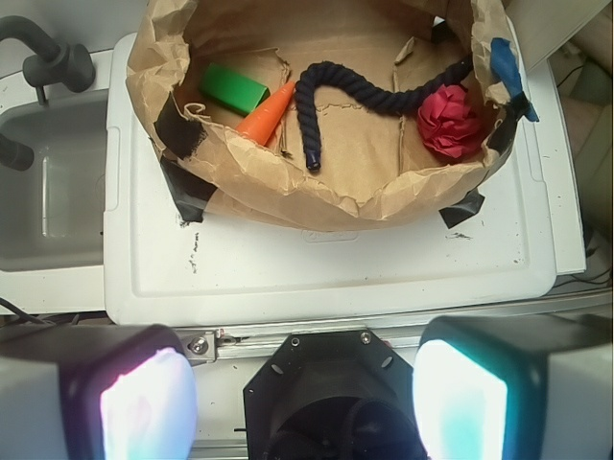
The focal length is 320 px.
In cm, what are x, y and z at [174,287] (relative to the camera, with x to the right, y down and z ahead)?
(-10.5, 4.8, 28.1)

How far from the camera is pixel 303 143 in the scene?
27.9 cm

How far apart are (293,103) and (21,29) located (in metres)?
0.250

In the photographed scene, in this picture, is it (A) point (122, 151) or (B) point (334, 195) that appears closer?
(B) point (334, 195)

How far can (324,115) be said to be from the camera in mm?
287

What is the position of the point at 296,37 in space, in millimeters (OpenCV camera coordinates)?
(5, -188, 293)

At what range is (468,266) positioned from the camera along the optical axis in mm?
275

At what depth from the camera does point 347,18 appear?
0.286 m

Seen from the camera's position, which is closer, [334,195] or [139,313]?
[334,195]

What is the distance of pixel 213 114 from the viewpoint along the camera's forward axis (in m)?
0.291

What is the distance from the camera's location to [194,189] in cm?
22.7

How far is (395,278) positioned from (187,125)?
20.8 centimetres

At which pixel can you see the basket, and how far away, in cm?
(232, 88), 28.1 cm

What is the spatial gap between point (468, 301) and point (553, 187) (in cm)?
13.9

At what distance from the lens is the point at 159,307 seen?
0.920 ft

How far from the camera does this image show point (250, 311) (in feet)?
0.908

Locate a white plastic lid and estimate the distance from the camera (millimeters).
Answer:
[327,278], 278 millimeters

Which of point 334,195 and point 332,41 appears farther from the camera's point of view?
point 332,41

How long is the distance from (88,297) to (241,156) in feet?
0.829
